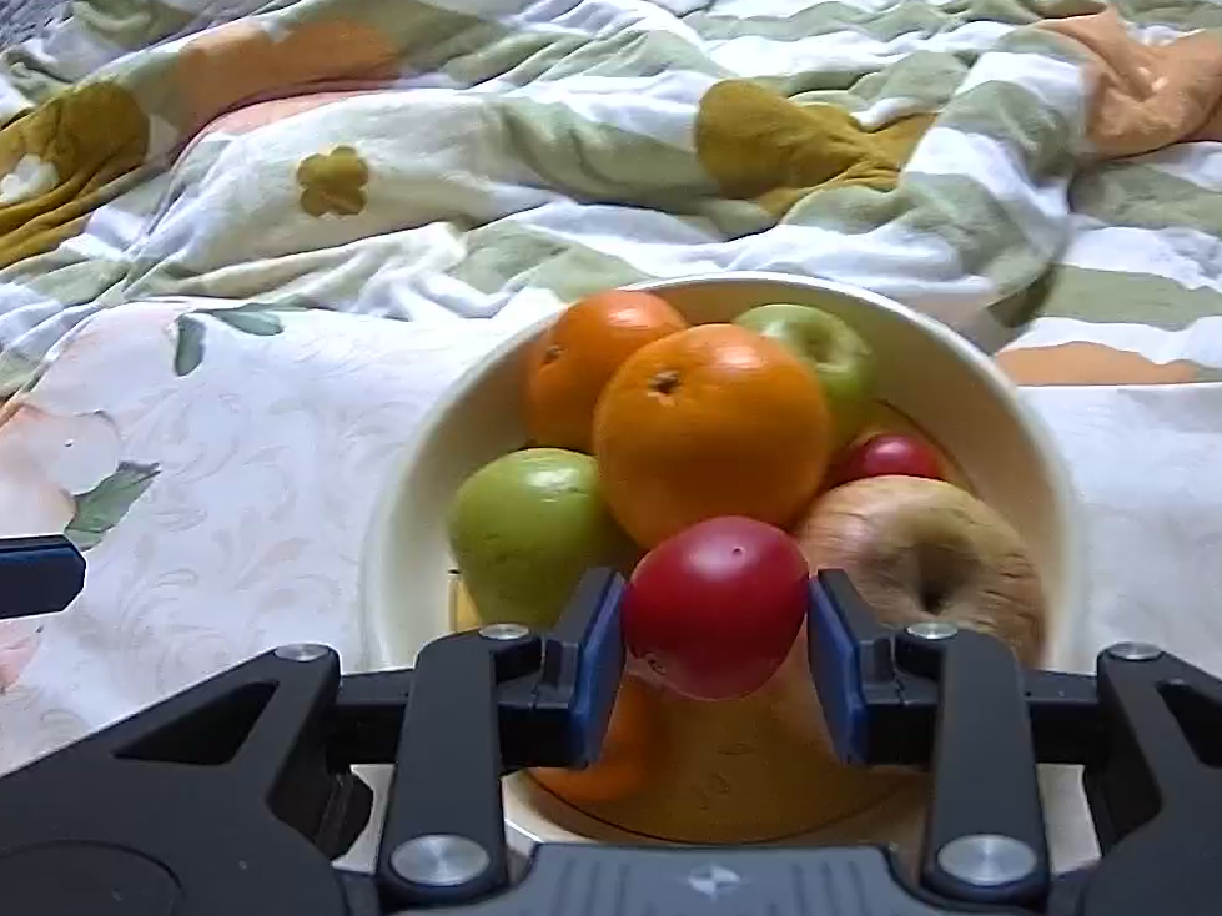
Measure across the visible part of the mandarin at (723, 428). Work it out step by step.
True size ≈ 5.5 cm
Edges: (593, 448), (829, 412)
Size in pixels = sqrt((829 - 593)^2 + (448 - 412)^2) = 239 px
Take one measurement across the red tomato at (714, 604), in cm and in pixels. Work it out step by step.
True size ≈ 2.8 cm
Edges: (678, 693), (751, 518)
Size in pixels = sqrt((751 - 678)^2 + (693 - 518)^2) = 190 px
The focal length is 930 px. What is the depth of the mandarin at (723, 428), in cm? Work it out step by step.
Distance from the camera = focal length * true size / size in pixels = 930 * 5.5 / 239 = 21.4 cm
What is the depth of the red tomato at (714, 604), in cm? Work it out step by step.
Distance from the camera = focal length * true size / size in pixels = 930 * 2.8 / 190 = 13.7 cm
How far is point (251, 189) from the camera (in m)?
0.679
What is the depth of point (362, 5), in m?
0.782
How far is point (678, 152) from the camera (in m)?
0.670
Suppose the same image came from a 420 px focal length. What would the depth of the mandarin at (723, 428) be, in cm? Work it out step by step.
Distance from the camera = focal length * true size / size in pixels = 420 * 5.5 / 239 = 9.7 cm
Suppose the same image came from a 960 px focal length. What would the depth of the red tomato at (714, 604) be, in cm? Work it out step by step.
Distance from the camera = focal length * true size / size in pixels = 960 * 2.8 / 190 = 14.1 cm
